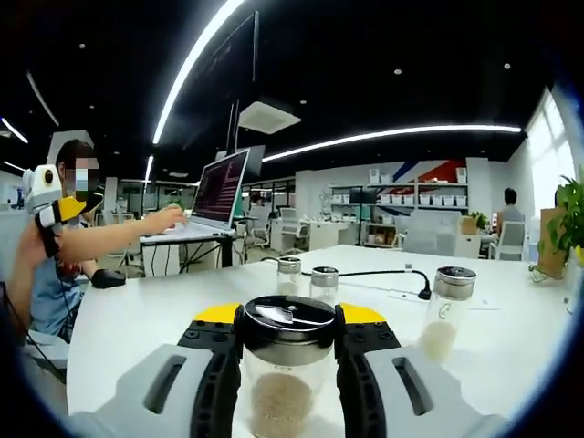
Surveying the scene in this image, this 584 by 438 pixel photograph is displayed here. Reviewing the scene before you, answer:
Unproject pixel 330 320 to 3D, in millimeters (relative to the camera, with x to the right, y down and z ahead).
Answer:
(21, 55, 90)

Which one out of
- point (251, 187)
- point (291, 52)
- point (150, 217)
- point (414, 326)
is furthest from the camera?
point (251, 187)

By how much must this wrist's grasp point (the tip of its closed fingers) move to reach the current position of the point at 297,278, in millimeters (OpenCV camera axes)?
(2, 62, 232)

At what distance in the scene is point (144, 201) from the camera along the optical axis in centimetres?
385.4

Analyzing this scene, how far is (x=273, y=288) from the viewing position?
17.30 inches

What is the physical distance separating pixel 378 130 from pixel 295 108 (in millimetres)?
1685

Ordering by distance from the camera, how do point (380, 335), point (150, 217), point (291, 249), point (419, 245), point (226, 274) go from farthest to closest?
point (291, 249)
point (419, 245)
point (226, 274)
point (150, 217)
point (380, 335)

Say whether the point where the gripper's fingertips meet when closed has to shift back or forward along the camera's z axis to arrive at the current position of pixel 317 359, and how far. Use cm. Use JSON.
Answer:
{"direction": "back", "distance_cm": 4.5}

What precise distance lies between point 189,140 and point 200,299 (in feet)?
2.247

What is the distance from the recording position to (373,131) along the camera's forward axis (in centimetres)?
328.6

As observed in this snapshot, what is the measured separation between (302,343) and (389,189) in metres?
5.379

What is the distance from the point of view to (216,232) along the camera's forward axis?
485 mm

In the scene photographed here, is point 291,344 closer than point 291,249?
Yes

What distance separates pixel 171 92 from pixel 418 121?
4248mm

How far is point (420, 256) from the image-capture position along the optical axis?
0.765 m

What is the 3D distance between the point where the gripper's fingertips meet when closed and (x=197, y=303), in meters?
0.290

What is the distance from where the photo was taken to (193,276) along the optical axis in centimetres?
46.0

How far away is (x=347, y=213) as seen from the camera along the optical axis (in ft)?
16.527

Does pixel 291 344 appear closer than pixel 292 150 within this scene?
Yes

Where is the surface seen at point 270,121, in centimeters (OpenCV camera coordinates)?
(-34.8, -169.8, 308.7)

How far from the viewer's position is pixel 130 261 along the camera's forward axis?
1795 millimetres

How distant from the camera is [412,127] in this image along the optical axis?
268.4cm

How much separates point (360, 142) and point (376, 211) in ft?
6.258

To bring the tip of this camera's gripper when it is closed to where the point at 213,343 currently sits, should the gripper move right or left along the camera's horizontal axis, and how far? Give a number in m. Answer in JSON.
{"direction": "left", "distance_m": 0.042}

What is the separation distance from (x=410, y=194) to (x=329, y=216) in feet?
7.470

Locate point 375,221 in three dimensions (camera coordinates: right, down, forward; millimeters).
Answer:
(2341, 89, 4934)

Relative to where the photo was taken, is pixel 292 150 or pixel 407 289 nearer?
pixel 407 289
